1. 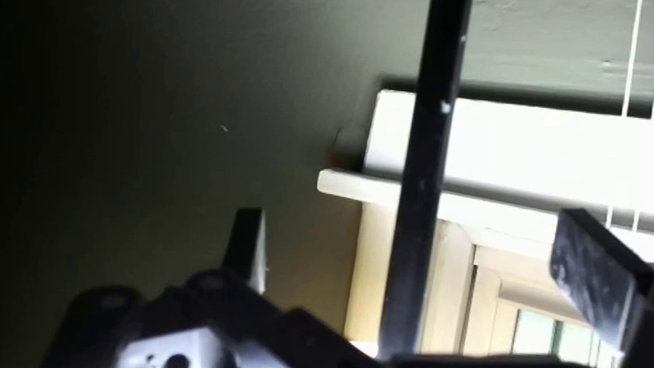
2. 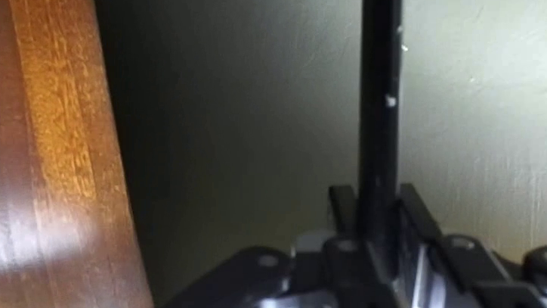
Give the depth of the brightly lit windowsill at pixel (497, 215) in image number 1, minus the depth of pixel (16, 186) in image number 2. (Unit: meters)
0.080 metres

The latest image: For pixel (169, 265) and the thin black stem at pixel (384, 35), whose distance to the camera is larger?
Pixel (169, 265)

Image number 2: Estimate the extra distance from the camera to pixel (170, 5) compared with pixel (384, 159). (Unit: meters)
0.435 metres

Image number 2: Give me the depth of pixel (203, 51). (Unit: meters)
0.569 metres

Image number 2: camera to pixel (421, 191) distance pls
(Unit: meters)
0.428 metres

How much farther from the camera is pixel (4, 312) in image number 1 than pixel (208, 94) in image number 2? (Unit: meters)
0.151 metres

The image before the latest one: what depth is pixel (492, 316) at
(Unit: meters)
0.436 metres

